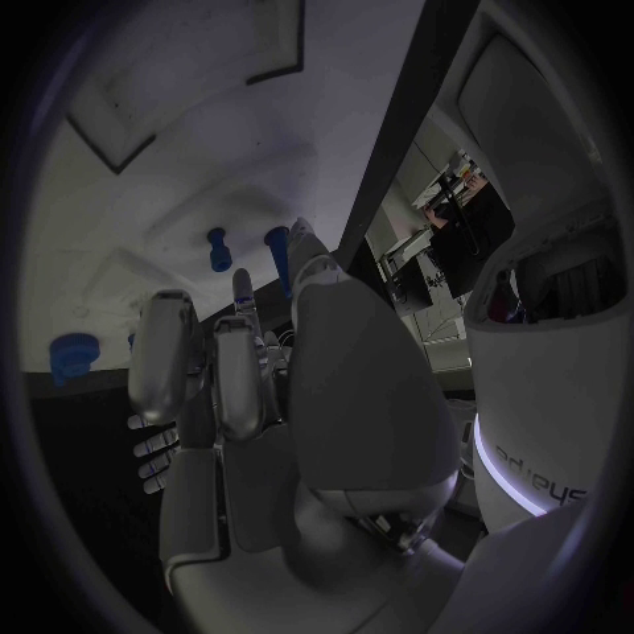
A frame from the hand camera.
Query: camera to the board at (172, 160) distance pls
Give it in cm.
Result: 5
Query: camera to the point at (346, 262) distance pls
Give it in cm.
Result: 34
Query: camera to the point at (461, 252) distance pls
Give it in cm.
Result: 75
